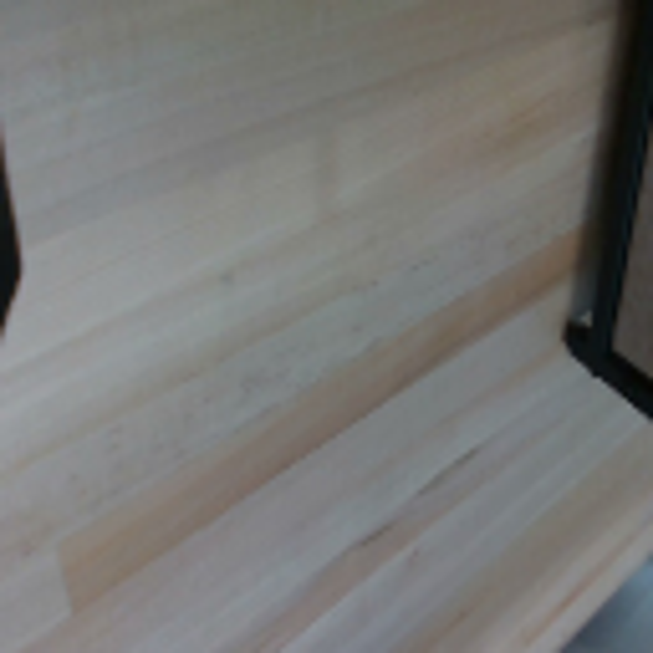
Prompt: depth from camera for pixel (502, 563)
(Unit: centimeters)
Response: Estimated at 54.0 centimeters.

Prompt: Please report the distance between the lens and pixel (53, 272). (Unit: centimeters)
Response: I'd estimate 24.1 centimeters.

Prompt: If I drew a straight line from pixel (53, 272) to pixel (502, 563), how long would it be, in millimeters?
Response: The distance is about 425 millimeters.

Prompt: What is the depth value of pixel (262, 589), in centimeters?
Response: 36.9 centimeters.

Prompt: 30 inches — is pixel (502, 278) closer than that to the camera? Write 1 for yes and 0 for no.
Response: 1

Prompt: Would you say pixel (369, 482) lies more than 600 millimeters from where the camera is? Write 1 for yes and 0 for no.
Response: 0

